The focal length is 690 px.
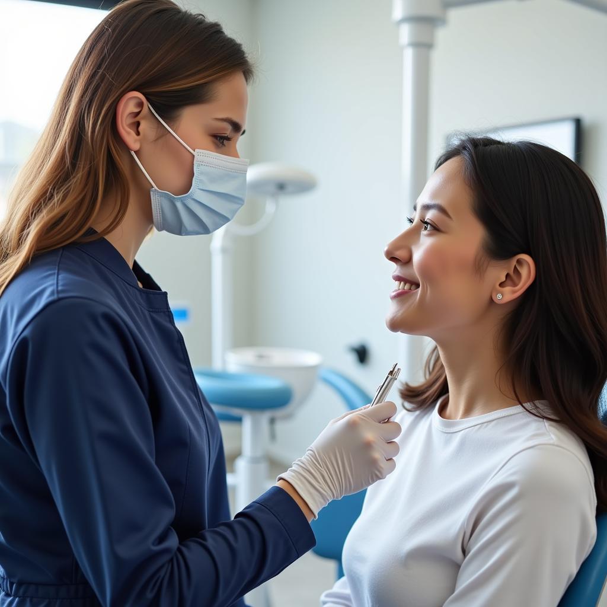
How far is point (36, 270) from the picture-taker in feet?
2.80

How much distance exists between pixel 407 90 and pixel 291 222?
249 centimetres

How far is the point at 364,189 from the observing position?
351cm

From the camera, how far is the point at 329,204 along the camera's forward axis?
148 inches

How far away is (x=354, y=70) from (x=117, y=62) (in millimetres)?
2762

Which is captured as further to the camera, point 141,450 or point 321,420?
point 321,420

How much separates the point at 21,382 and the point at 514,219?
29.7 inches

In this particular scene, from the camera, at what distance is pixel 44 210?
0.91 metres

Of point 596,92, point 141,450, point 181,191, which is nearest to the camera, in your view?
point 141,450

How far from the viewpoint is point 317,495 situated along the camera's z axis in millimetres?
964

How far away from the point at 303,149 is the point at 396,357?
4.45 feet

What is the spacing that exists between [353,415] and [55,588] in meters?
0.46

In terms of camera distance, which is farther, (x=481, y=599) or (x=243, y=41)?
(x=243, y=41)

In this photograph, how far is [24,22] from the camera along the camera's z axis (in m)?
3.42

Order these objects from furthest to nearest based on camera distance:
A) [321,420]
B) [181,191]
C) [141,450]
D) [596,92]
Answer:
[321,420]
[596,92]
[181,191]
[141,450]

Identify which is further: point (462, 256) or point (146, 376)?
point (462, 256)

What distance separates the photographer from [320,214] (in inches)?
151

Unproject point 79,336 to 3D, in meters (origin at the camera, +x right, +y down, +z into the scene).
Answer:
(-0.25, 0.04, 0.77)

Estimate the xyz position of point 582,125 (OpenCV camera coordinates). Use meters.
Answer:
(1.00, -0.63, 2.46)

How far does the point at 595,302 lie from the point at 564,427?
200 mm

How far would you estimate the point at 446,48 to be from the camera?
301cm

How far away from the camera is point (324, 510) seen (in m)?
1.63

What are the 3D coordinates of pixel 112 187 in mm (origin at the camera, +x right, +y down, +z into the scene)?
(-269, -163, 969)
